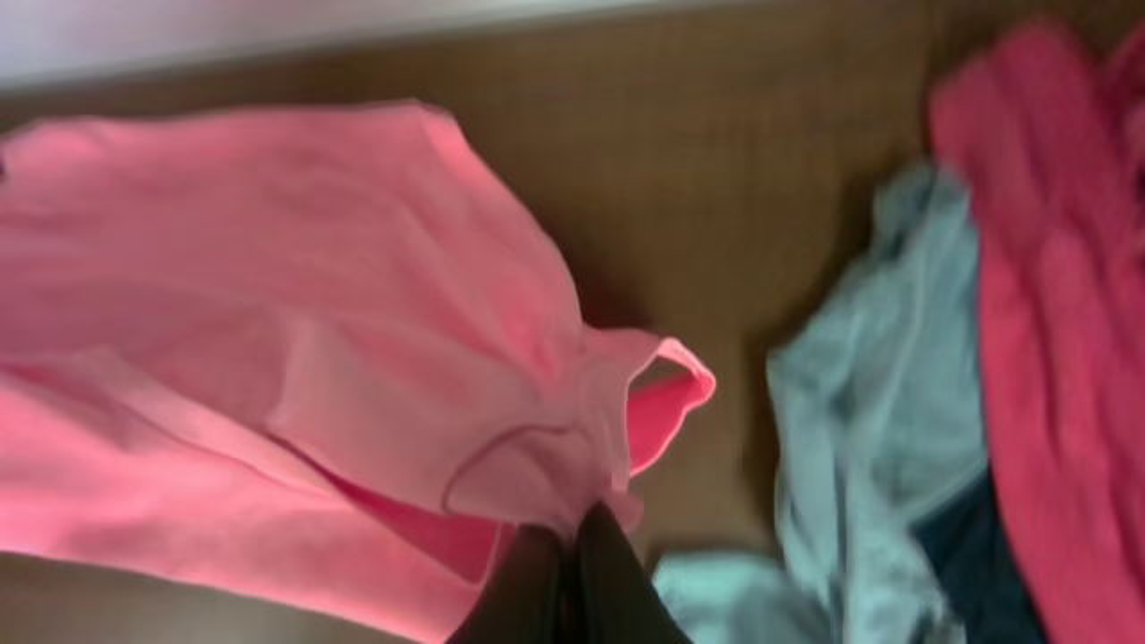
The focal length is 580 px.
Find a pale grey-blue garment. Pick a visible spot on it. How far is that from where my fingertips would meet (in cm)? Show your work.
Where the fingertips would meet: at (566, 533), depth ≈ 9.5 cm
Pale grey-blue garment: at (872, 378), depth ≈ 34.3 cm
Forward = object depth - fingertip depth = 34.3 - 9.5 = 24.8 cm
Right of the fingertips ≈ 18.1 cm
Down from the fingertips ≈ 0.0 cm
Distance = √(forward² + right² + down²) = √(24.8² + 18.1² + 0.0²) = 30.7 cm
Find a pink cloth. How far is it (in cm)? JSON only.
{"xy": [1034, 115], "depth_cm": 33.3}
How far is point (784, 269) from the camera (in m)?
0.387
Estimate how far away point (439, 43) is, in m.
0.449
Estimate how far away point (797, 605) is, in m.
0.346
